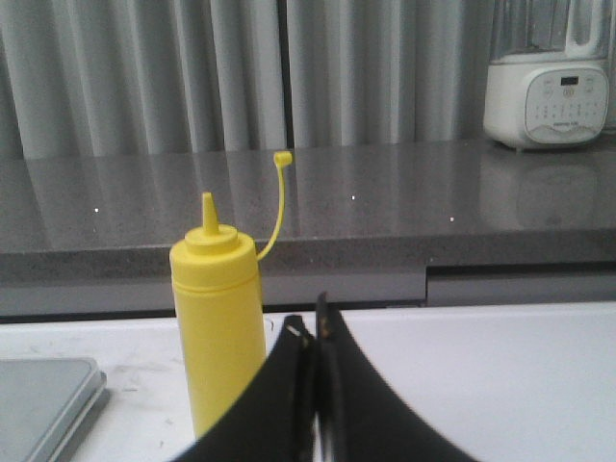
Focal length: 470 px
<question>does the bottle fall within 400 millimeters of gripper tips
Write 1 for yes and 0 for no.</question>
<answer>1</answer>
